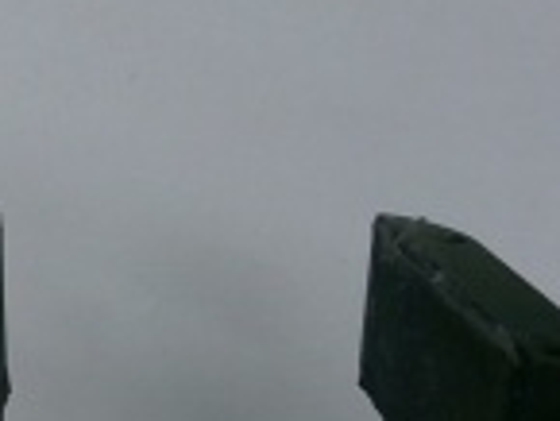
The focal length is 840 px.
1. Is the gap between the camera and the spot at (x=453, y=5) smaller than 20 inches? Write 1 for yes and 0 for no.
1
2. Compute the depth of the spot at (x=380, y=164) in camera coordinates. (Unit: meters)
0.194
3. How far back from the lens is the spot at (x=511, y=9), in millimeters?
225
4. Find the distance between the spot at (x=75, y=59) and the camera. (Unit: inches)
7.7
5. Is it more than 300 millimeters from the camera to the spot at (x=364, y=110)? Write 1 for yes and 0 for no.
0
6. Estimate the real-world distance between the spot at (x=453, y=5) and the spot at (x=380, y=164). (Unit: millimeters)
54
